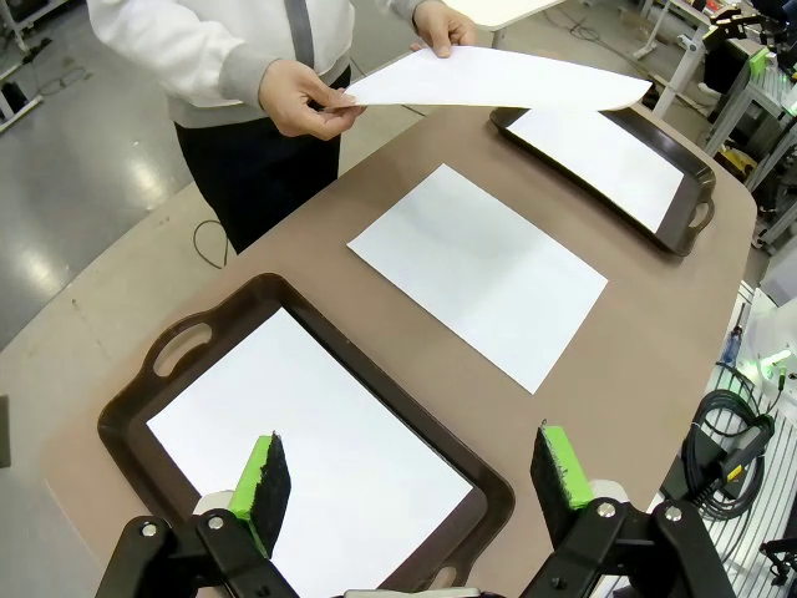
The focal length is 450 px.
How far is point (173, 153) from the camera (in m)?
1.808
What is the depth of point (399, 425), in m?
0.469
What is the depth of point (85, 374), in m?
1.321
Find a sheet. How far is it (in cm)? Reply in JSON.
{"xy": [513, 293], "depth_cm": 56.1}
